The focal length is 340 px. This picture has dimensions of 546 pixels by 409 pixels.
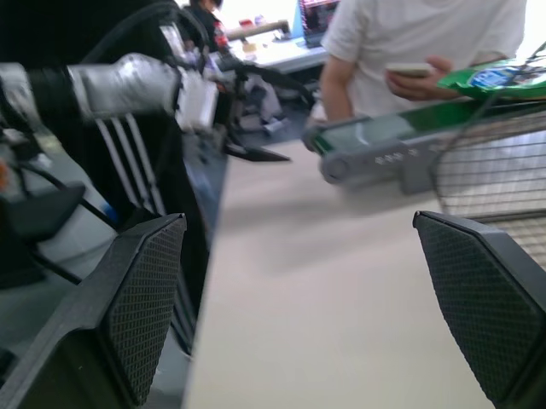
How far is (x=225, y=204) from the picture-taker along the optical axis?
0.463 metres

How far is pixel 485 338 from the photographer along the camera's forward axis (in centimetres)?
7.0

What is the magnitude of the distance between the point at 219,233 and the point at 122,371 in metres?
0.351

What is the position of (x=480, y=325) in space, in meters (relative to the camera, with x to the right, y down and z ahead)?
(0.045, 0.026, 0.072)

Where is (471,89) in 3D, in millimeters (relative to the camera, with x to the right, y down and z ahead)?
(248, -144, 410)

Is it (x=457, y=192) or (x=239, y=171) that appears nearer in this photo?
(x=457, y=192)

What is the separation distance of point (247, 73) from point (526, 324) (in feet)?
1.292

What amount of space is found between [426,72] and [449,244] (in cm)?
70.5

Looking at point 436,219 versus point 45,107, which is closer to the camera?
point 436,219

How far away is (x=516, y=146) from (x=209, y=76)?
1.234 ft

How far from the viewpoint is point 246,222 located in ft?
1.366

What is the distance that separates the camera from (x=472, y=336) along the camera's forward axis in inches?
2.96

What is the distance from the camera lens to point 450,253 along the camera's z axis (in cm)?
8.3

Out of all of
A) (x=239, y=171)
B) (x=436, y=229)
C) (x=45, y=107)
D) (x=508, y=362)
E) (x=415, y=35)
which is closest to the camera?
(x=508, y=362)

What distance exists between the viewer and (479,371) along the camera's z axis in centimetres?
7.3

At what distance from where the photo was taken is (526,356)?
0.197 feet

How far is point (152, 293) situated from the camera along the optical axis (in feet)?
0.242

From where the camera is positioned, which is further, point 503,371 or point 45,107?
point 45,107

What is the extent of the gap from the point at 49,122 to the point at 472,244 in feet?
1.386

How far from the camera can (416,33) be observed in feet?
2.606

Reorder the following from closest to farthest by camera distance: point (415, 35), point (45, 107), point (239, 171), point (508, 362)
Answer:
point (508, 362)
point (45, 107)
point (239, 171)
point (415, 35)

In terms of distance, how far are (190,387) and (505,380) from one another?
234mm

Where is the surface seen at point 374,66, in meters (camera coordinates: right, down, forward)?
(0.267, -0.356, 0.851)
